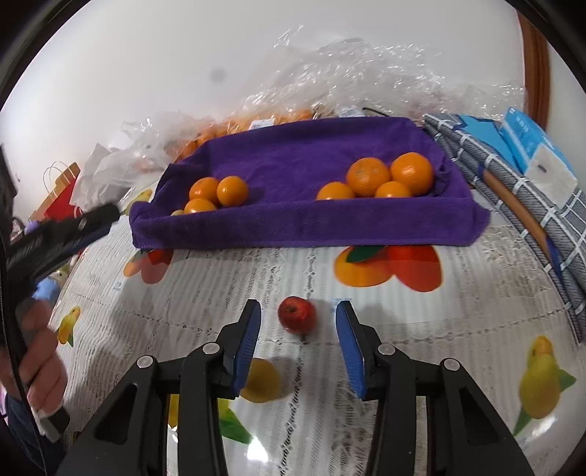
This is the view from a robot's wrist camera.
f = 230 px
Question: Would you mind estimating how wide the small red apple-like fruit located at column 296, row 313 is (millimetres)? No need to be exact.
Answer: around 22 millimeters

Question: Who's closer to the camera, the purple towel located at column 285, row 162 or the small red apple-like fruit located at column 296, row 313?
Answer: the small red apple-like fruit

